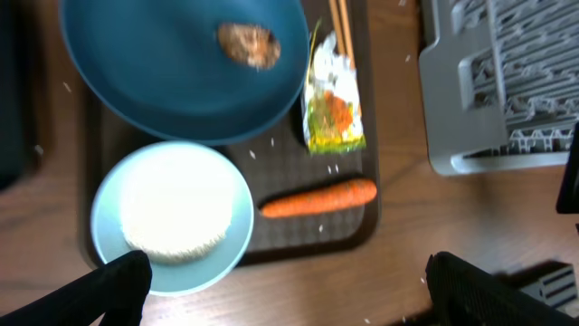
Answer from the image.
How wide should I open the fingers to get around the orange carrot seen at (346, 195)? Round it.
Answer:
0.02 m, roughly.
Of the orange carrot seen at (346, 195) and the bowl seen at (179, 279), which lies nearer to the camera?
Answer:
The bowl, it seems.
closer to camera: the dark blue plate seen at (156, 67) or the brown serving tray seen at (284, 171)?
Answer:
The dark blue plate is closest.
